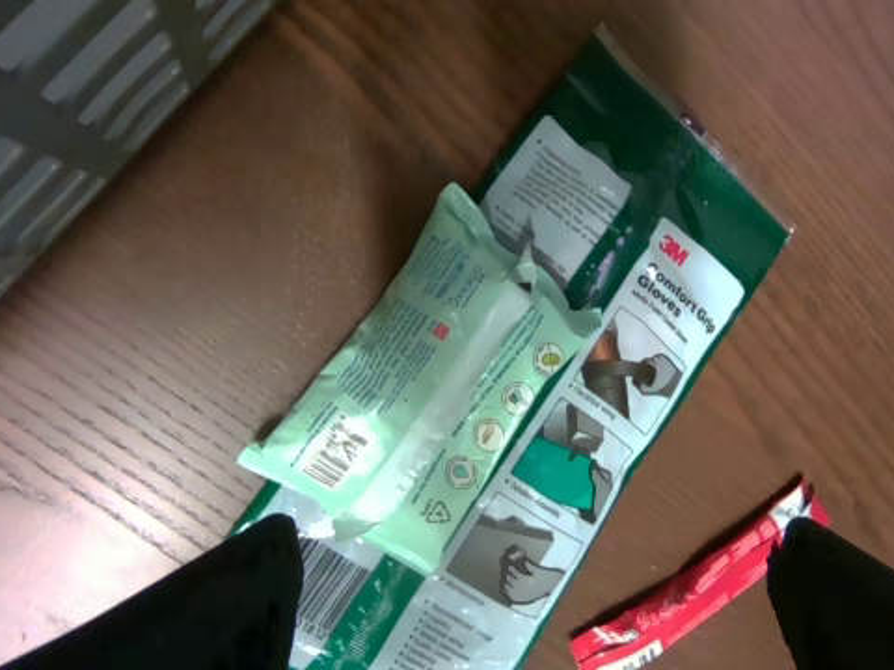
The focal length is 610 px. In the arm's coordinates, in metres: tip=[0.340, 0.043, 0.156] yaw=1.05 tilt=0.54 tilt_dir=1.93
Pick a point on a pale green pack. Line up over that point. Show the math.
Pale green pack: at (386, 445)
Where the gripper would land: (399, 413)
Error right in the picture ≈ -0.005 m
Error up in the picture ≈ -0.012 m
Picture right, in the arm's axes = (cos(yaw), sin(yaw)) = (cos(1.05), sin(1.05)) = (0.498, 0.867)
Picture up, in the arm's axes = (-sin(yaw), cos(yaw)) = (-0.867, 0.498)
Move = error right * picture right + error up * picture up = -0.005 * (0.498, 0.867) + (-0.012) * (-0.867, 0.498) = (0.008, -0.010) m
New position = tip + move = (0.340, 0.043) + (0.008, -0.010) = (0.348, 0.033) m
Distance to move = sqrt(0.008^2 + (-0.010)^2) = 0.013 m
Lined up before the move (within 0.02 m)? 0.013 < 0.02, so yes
